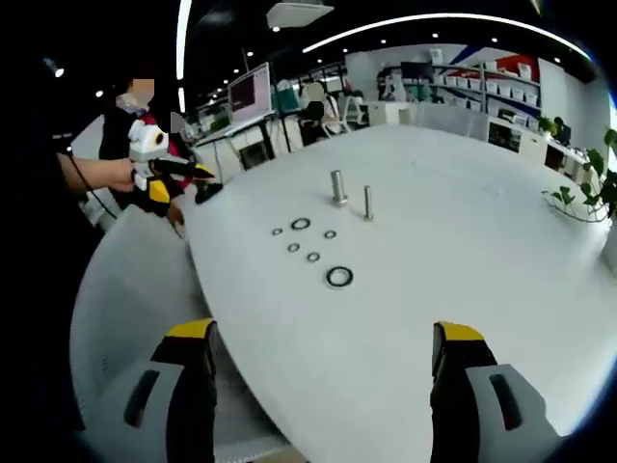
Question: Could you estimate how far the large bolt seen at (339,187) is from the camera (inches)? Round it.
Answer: I'd say 14 in.

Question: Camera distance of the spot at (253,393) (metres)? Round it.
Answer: Roughly 0.15 m from the viewpoint.

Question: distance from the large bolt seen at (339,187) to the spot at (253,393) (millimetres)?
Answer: Looks like 339 mm.

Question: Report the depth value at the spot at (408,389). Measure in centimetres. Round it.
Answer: 13 cm from the camera.

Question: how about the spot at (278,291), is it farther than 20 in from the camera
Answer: No

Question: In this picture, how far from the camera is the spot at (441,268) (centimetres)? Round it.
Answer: Around 22 cm.

